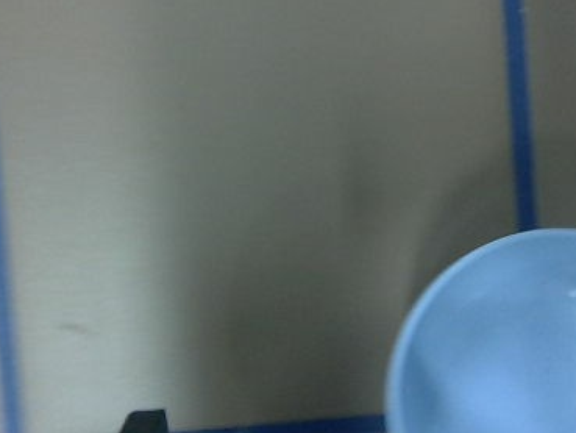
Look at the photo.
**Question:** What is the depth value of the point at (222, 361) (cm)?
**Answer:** around 34 cm

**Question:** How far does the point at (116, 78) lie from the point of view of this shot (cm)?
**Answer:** around 33 cm

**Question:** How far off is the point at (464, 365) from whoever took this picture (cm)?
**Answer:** around 33 cm

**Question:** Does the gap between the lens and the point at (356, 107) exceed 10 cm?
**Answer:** yes

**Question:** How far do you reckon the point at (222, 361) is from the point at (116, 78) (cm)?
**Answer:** around 14 cm

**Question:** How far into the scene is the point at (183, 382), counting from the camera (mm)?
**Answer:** around 340 mm

